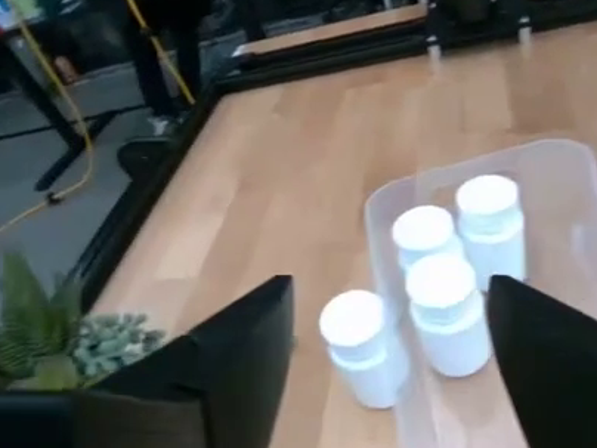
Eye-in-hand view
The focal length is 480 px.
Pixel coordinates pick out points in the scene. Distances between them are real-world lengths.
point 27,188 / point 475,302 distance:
2.9 m
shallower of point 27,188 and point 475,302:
point 475,302
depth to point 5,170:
3.0 m
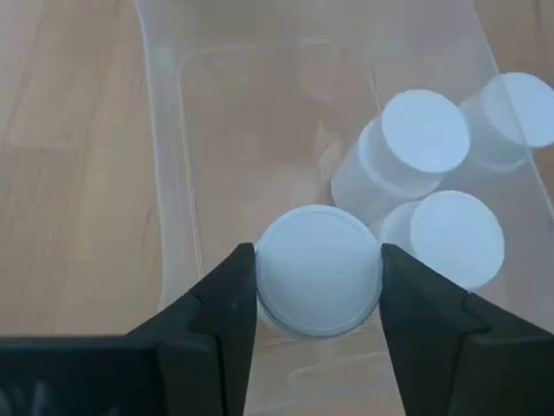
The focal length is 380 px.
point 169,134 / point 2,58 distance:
0.1 m
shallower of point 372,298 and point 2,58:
point 372,298
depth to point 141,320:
0.2 m
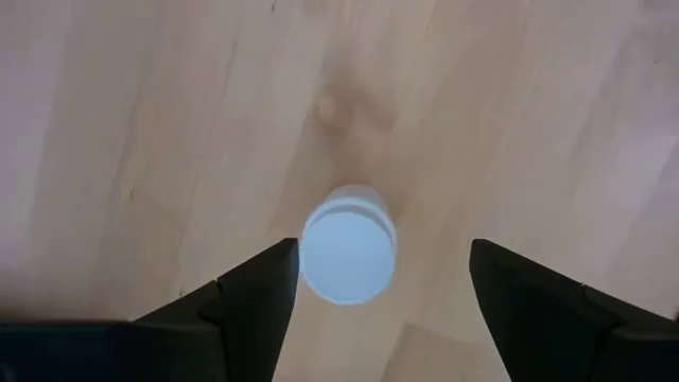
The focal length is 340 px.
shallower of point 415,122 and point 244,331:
point 244,331
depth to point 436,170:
0.2 m
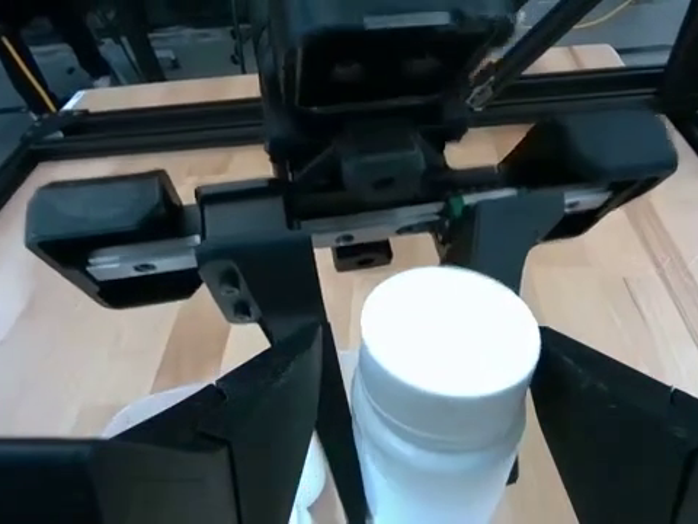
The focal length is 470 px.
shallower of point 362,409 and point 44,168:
point 362,409
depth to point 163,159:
0.5 m
